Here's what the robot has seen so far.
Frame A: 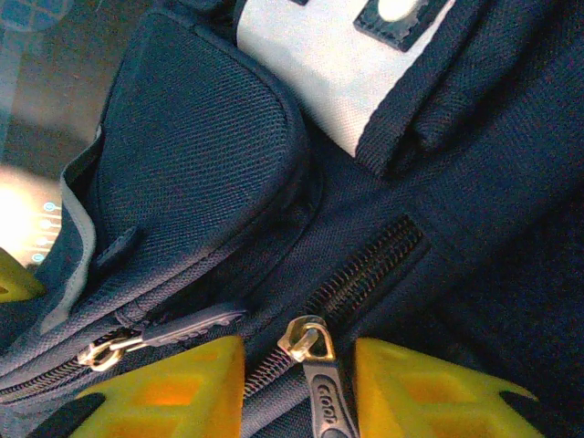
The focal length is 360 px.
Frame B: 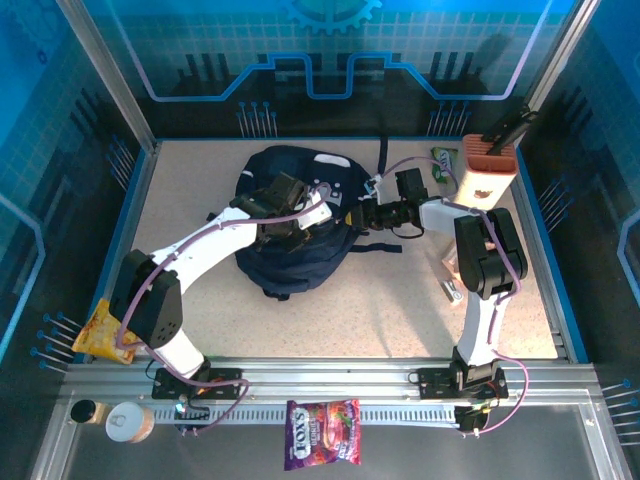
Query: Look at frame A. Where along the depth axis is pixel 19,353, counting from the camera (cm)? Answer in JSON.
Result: {"answer_cm": 9.7}
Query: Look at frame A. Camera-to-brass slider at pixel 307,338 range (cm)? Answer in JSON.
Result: {"answer_cm": 8.2}
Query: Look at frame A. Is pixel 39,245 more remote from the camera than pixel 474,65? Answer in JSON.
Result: {"answer": true}
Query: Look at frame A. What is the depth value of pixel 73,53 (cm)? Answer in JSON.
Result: {"answer_cm": 57.7}
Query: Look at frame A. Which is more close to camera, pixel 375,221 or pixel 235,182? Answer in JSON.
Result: {"answer": "pixel 375,221"}
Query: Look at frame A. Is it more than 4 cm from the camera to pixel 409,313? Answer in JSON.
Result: {"answer": true}
